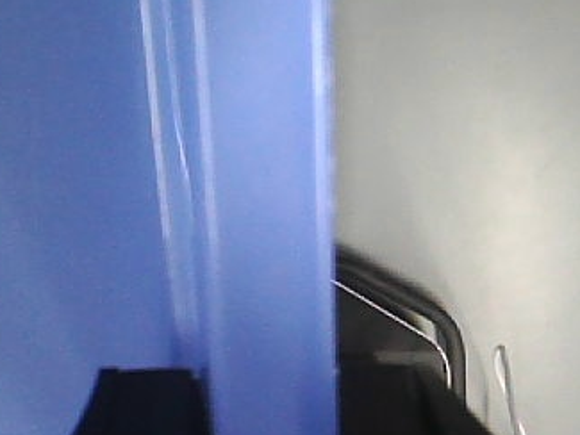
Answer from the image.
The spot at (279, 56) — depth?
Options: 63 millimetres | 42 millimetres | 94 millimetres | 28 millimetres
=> 94 millimetres
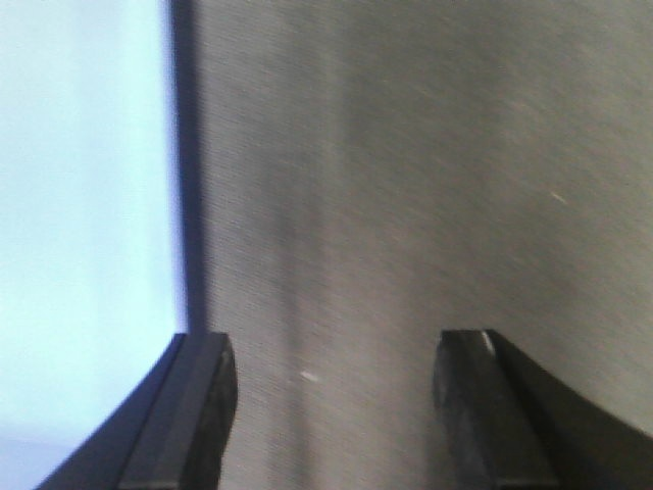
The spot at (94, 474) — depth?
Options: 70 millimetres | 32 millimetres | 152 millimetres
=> 70 millimetres
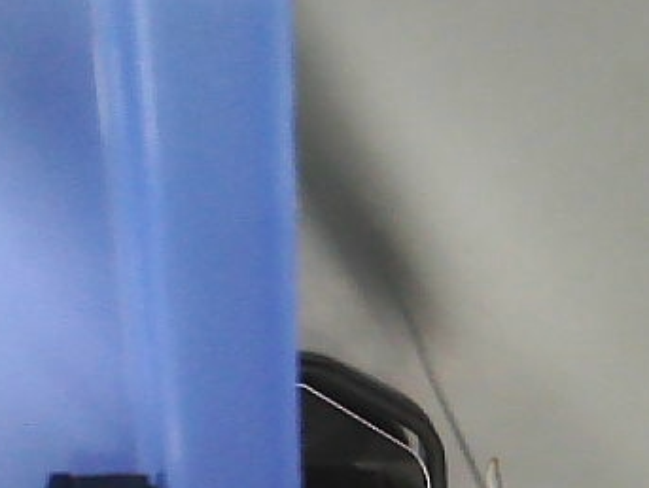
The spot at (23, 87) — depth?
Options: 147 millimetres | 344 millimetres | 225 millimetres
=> 147 millimetres
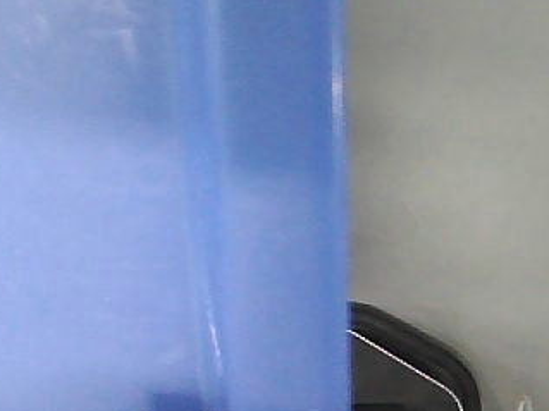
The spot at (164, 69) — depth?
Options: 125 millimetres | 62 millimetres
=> 125 millimetres
